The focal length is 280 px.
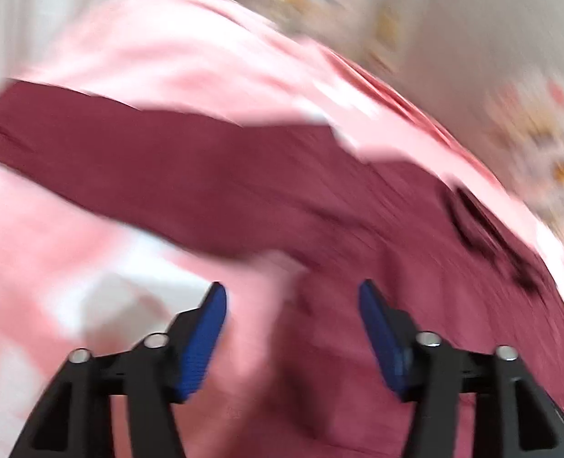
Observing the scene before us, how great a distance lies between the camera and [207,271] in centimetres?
16.5

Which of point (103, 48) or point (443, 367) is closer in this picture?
point (443, 367)

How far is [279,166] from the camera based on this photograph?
21.3cm

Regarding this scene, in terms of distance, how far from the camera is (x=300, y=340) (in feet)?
0.49

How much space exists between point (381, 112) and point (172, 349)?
0.47m

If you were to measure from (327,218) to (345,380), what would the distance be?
0.12 metres

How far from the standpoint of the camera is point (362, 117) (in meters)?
0.39

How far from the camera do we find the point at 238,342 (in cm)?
14.4

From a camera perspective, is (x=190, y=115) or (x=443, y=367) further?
(x=190, y=115)

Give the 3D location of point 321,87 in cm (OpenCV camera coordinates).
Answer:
(6.1, -22.0, 39.7)

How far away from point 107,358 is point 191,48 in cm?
34.6

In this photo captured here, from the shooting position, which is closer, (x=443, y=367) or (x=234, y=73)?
(x=443, y=367)

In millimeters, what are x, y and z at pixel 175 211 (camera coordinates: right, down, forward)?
(-69, -11, 175)

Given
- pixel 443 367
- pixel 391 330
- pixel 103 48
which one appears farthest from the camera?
pixel 103 48

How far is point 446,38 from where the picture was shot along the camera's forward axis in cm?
31.8

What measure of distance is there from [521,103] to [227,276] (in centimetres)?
52.4

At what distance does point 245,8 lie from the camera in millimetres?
384

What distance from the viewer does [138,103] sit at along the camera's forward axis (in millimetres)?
252

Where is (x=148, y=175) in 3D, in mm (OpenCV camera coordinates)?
(-97, -37, 184)

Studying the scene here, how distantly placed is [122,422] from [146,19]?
16.99 inches

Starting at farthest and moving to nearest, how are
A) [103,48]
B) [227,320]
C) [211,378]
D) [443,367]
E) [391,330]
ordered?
[103,48] > [227,320] > [211,378] > [391,330] > [443,367]

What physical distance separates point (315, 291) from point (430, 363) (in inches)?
3.98

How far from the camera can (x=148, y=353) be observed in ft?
0.23
